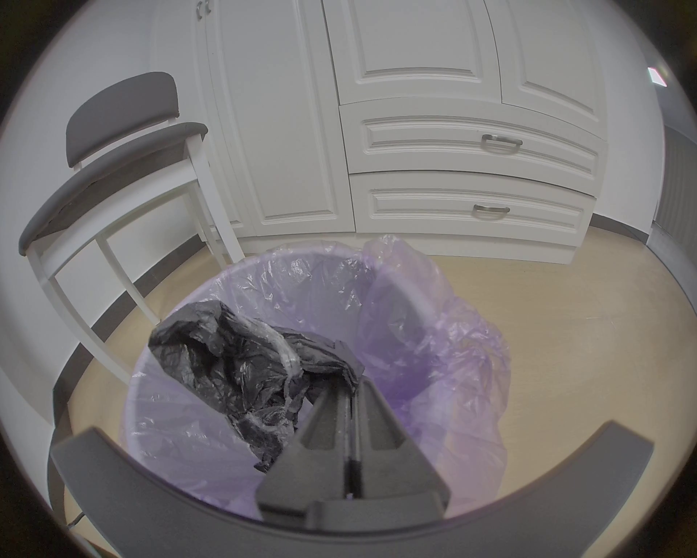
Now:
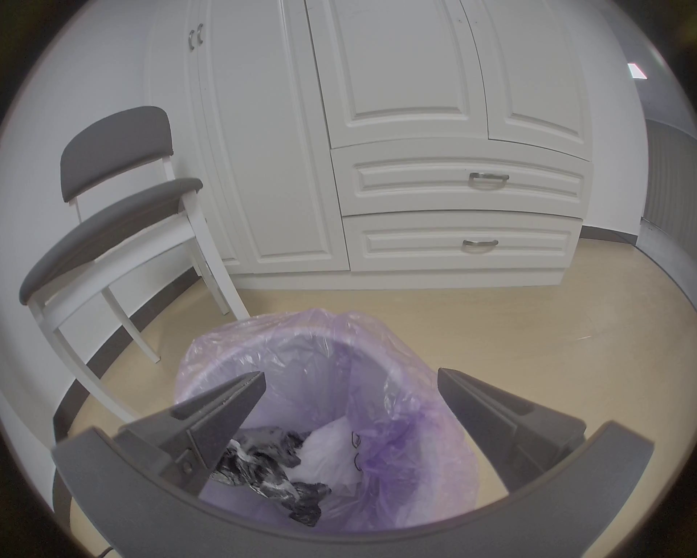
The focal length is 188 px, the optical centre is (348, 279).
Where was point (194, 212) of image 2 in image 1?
[198, 155]
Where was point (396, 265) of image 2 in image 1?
[403, 227]
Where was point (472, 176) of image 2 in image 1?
[484, 137]
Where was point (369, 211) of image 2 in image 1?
[377, 169]
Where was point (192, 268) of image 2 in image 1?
[196, 235]
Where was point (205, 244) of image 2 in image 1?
[206, 187]
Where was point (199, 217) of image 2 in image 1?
[202, 160]
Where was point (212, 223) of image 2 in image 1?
[216, 186]
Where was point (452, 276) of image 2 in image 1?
[461, 243]
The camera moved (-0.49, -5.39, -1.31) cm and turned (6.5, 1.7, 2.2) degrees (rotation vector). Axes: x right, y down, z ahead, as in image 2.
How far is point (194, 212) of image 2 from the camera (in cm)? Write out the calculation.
In image 1: (198, 155)
Lens distortion: too large to triangulate
Depth ≈ 23.9 cm
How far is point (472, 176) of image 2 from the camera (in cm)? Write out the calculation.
In image 1: (484, 137)
Lens distortion: too large to triangulate
Depth ≈ 37.9 cm
